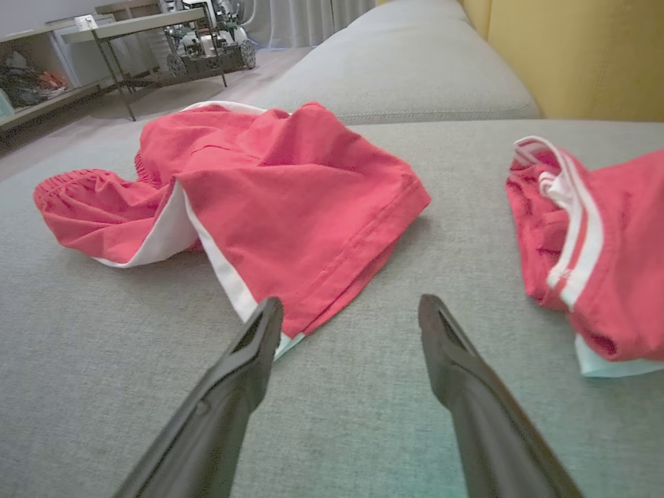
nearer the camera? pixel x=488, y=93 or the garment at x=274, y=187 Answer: The garment at x=274, y=187.
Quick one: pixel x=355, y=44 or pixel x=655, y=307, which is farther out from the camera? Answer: Pixel x=355, y=44.
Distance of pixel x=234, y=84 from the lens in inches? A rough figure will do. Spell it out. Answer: Ninety-nine inches.
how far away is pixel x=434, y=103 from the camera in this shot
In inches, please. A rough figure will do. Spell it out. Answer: Twenty-three inches.
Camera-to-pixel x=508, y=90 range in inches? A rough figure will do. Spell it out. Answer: Twenty-four inches.
